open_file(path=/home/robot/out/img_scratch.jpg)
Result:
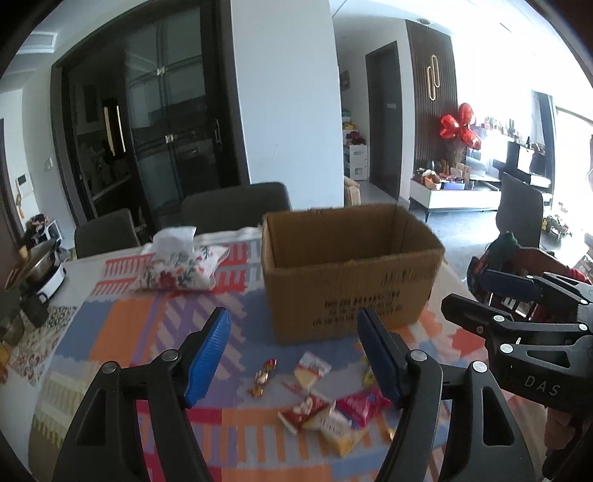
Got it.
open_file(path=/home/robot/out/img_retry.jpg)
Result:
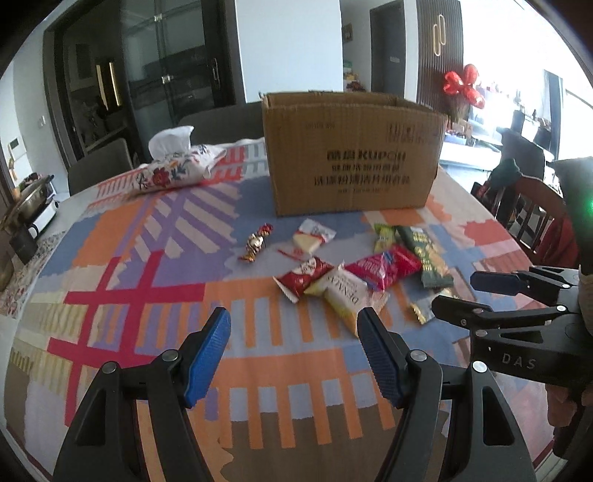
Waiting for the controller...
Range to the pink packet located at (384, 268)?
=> Looks like 20.0 cm.
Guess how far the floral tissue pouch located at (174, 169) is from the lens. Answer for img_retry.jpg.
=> Around 37.3 cm.
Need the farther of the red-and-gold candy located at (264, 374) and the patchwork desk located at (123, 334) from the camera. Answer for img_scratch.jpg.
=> The patchwork desk is farther.
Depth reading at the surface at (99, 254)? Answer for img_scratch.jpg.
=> Roughly 64.0 cm.
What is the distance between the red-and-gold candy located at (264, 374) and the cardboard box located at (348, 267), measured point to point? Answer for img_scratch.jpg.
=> roughly 17.5 cm
